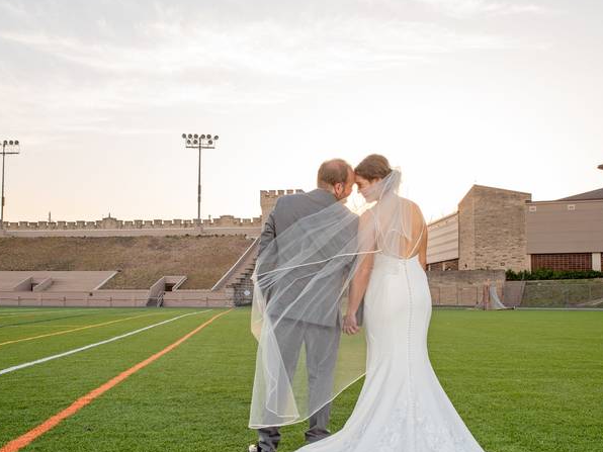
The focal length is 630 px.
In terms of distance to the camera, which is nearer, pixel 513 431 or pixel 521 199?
pixel 513 431

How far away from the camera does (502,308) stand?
41554 mm

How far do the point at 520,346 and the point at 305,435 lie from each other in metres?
9.14

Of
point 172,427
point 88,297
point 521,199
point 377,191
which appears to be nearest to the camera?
point 377,191

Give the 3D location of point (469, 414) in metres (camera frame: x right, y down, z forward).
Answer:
(1.58, 1.76, 5.73)

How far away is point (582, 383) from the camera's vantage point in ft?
24.9

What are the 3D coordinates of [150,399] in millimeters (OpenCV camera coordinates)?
(-1547, 1787, 6404)

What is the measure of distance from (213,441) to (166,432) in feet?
1.57

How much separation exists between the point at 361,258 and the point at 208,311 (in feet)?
99.9

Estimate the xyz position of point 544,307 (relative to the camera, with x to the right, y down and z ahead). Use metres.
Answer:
(17.34, 5.85, 43.80)

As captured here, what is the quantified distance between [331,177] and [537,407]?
128 inches

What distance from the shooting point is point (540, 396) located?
6.62 m

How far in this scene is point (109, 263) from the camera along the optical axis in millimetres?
63685

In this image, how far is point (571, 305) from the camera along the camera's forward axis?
44.0 meters

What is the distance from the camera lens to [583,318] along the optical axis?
26.3m

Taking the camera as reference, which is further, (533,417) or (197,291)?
(197,291)

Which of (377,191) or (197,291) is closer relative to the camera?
(377,191)

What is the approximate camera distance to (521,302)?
158 feet

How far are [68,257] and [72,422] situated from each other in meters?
64.6

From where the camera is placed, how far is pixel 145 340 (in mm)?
13855

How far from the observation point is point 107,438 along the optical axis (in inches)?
185

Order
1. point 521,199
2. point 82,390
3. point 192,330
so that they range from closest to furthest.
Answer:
point 82,390, point 192,330, point 521,199

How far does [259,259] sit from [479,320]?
21684 mm
